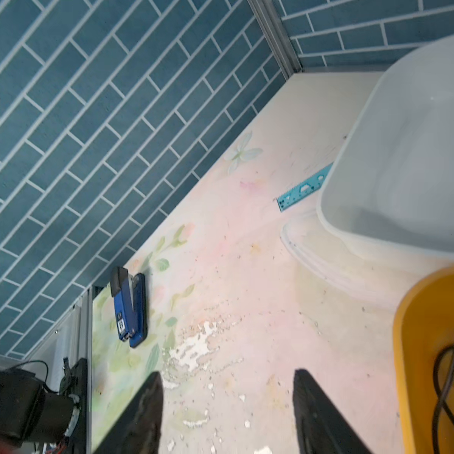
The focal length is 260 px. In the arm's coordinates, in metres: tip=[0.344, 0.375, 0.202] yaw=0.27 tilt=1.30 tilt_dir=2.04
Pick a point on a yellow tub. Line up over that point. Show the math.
Yellow tub: at (426, 331)
Where the gripper would land: (356, 444)
Error right in the picture ≈ 0.079 m
Error up in the picture ≈ 0.052 m
Picture right, in the arm's axes = (cos(yaw), sin(yaw)) = (cos(0.27), sin(0.27)) = (0.964, 0.267)
Picture up, in the arm's axes = (-sin(yaw), cos(yaw)) = (-0.267, 0.964)
Move = error right × picture right + error up × picture up = 0.079 × (0.964, 0.267) + 0.052 × (-0.267, 0.964) = (0.062, 0.071) m
New position = tip + move = (0.344, 0.375) + (0.062, 0.071) = (0.406, 0.446) m
Length of the move = √(0.062² + 0.071²) = 0.094 m
Lined up to begin with (within 0.02 m)? 0.094 ≥ 0.02, so no
